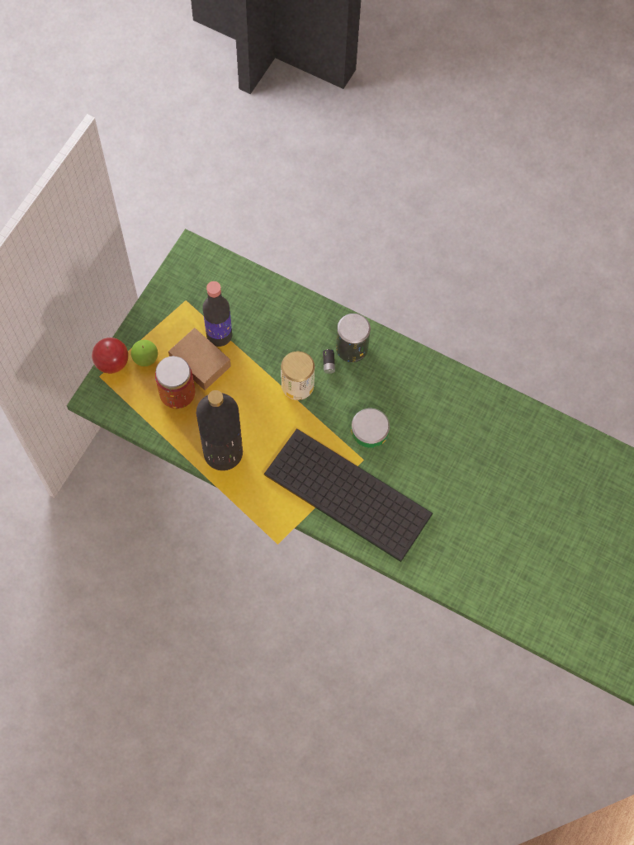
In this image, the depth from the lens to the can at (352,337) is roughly 2.84 meters.
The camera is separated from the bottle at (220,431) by 2.62 meters.
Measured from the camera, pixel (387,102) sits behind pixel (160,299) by 1.33 meters.
